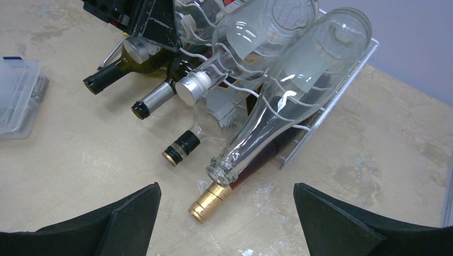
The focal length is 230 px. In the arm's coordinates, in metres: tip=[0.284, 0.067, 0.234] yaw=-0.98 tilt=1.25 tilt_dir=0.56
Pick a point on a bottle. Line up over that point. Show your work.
Bottle: pixel (326, 53)
Spot straight below the gripper: (213, 230)
Gap right in the picture ≈ 0.130 m
Gap up in the picture ≈ 0.185 m
Picture right, in the arm's axes = (cos(yaw), sin(yaw)) = (cos(-0.98), sin(-0.98)) = (0.557, -0.830)
Picture up, in the arm's axes = (-sin(yaw), cos(yaw)) = (0.830, 0.557)
Move = gap right × picture right + gap up × picture up = 0.130 × (0.557, -0.830) + 0.185 × (0.830, 0.557) = (0.226, -0.005) m
Target = tip + move = (0.284, 0.067) + (0.226, -0.005) = (0.510, 0.062) m
Distance to move = √(0.226² + (-0.005)²) = 0.226 m
Lined up before the move (within 0.02 m)? 0.226 ≥ 0.02, so no
